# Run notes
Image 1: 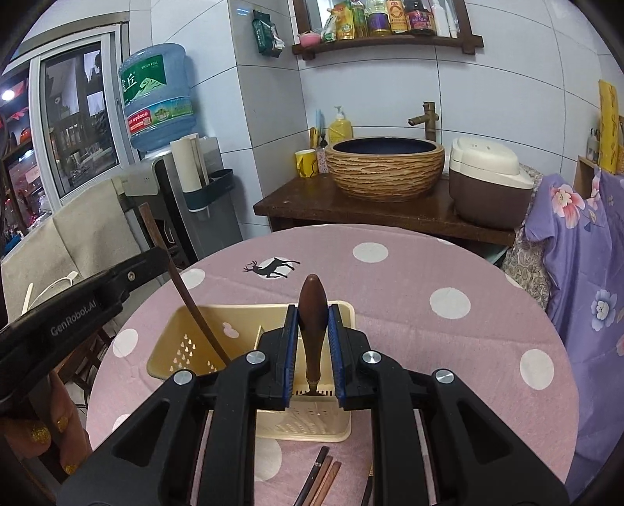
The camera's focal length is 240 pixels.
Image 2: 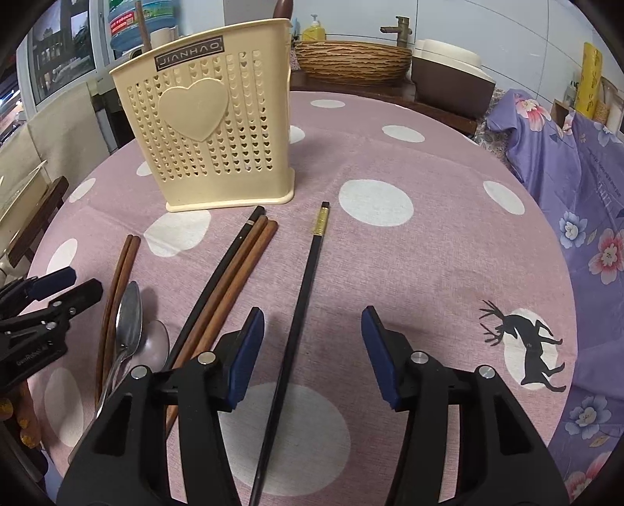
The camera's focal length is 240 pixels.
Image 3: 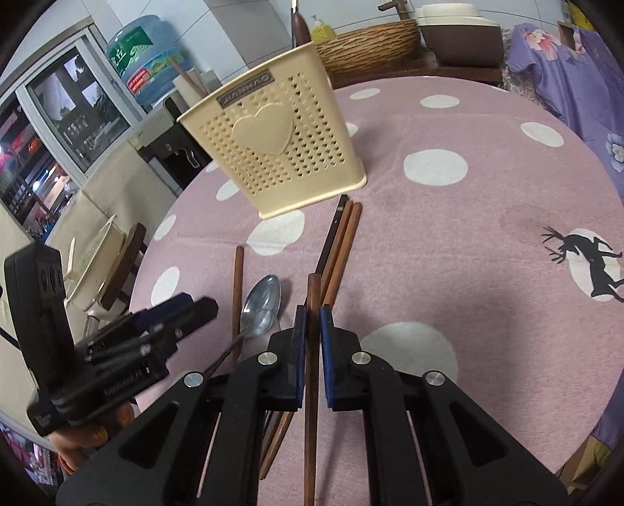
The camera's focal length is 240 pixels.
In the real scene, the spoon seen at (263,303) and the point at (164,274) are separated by 0.230 m, point to point.
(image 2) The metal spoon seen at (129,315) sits 0.121 m from the camera.
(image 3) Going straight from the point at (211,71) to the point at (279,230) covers 0.904 m.
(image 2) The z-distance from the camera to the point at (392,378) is 0.068 m.
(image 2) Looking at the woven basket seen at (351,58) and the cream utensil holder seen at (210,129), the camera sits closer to the cream utensil holder.
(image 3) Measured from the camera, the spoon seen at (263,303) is 0.185 m away.
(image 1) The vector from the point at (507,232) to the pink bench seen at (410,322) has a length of 0.395 m.
